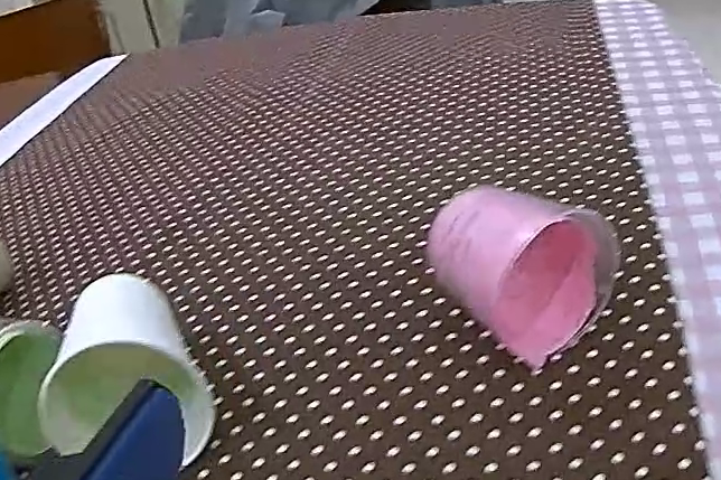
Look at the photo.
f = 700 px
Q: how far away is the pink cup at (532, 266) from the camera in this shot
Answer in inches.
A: 11.7
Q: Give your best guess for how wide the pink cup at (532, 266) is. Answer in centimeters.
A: 8.5
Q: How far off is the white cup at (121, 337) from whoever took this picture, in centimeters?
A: 25.9
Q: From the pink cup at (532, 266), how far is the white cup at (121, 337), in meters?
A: 0.177
